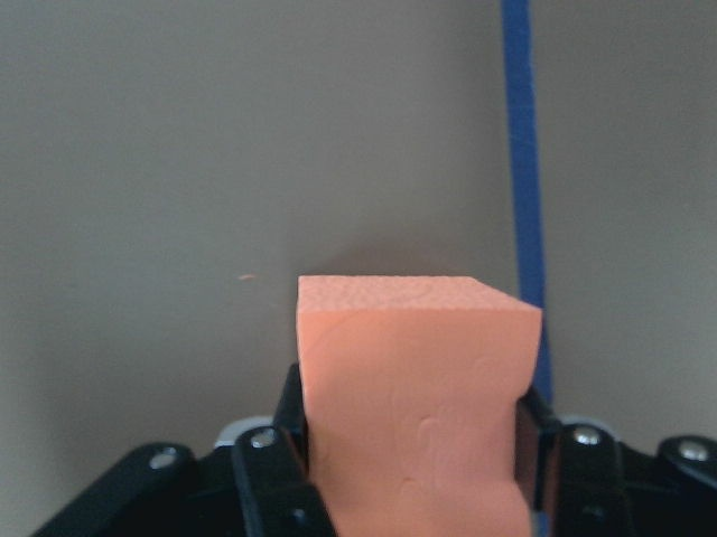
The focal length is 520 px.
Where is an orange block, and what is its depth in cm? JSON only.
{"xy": [419, 363], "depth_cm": 12.7}
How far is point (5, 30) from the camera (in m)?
0.192
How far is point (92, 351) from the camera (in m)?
0.204
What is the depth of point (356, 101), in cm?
19.2
